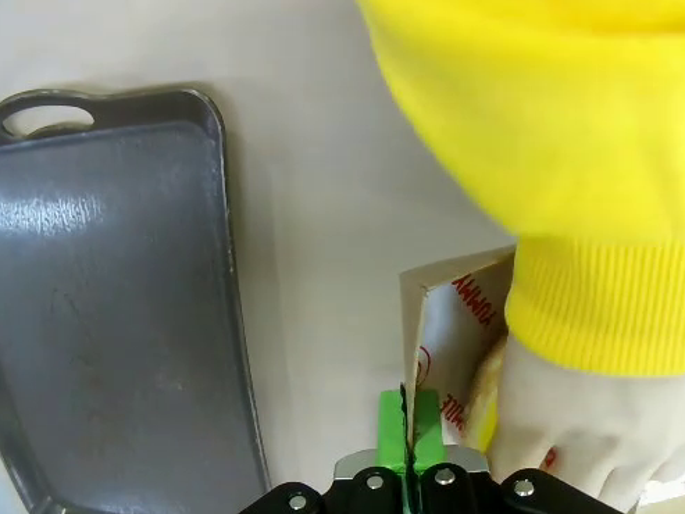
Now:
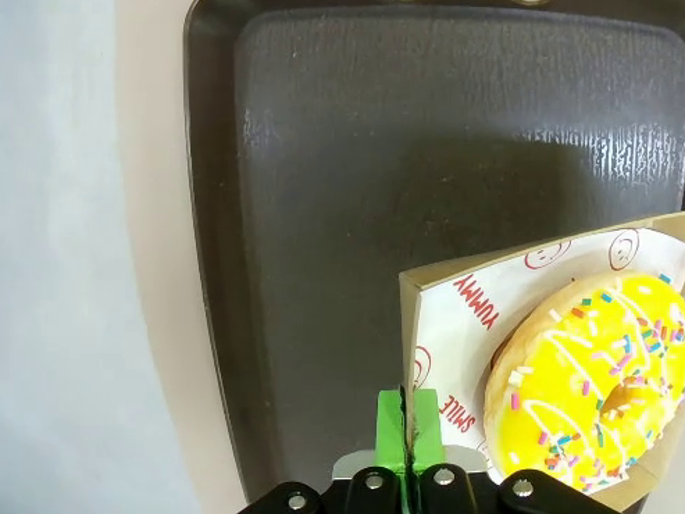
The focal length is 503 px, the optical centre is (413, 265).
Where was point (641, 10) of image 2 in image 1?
[154, 114]
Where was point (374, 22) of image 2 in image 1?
[13, 156]
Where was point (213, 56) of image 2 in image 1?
out of view
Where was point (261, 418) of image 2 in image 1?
[15, 434]
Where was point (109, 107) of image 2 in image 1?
out of view
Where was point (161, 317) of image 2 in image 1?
out of view
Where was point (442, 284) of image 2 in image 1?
moved
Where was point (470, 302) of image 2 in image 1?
moved
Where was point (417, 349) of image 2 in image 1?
moved
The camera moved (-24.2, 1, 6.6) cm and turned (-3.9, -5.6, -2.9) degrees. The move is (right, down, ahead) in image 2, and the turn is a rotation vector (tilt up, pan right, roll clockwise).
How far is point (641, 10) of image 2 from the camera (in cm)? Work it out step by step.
Same point in image 1: (154, 114)
Lens distortion: too large to triangulate
Estimated depth ≈ 21.4 cm
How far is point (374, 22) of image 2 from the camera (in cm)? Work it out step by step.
Same point in image 1: (13, 156)
Lens distortion: too large to triangulate
Estimated depth ≈ 23.7 cm
